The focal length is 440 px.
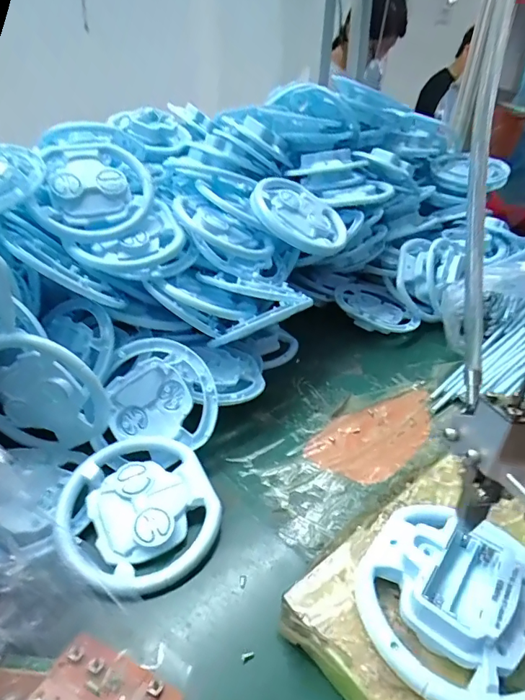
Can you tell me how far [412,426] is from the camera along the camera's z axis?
39.5 cm

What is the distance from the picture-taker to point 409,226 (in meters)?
0.58

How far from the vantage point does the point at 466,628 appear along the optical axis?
20.0 centimetres

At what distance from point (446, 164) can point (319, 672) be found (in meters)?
0.67

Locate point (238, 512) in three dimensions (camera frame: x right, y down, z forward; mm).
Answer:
(-17, 115, 310)

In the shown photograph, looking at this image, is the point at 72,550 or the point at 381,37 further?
the point at 381,37

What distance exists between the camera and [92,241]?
371 mm

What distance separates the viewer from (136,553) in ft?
0.90

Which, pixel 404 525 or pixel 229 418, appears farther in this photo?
pixel 229 418

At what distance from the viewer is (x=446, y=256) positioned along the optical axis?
1.753 ft

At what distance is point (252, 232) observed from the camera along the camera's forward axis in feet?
1.44

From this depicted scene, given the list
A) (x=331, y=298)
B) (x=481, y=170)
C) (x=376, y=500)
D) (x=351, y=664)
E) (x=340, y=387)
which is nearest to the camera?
(x=351, y=664)

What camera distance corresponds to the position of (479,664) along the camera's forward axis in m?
0.20

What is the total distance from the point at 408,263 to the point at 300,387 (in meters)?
0.22

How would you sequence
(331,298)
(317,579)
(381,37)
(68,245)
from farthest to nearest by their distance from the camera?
(381,37) > (331,298) > (68,245) > (317,579)

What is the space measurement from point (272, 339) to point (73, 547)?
28.5 cm

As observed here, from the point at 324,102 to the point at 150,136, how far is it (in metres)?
0.22

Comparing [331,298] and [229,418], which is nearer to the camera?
[229,418]

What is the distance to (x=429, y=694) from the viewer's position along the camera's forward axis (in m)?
0.19

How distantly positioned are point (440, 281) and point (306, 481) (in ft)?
1.01

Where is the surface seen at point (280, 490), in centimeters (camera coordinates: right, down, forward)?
(1.3, 10.5, 32.9)

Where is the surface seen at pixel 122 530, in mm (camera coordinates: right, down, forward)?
(-90, 116, 283)

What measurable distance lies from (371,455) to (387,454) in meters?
0.01
